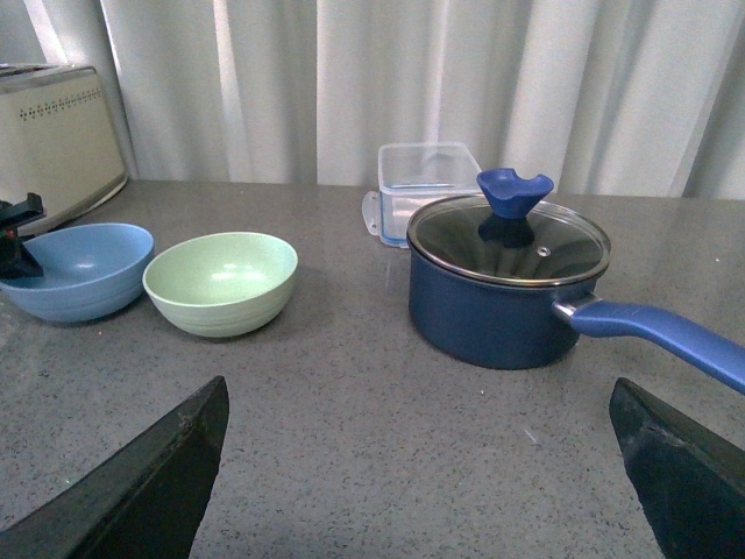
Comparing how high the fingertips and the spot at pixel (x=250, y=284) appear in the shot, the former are lower.
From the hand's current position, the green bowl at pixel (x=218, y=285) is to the left.
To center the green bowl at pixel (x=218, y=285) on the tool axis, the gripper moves 6.6 in to the left and 6.6 in down.
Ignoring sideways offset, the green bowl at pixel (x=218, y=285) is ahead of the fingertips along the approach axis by 13.0 in.
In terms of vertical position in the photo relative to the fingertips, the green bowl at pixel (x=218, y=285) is further up.
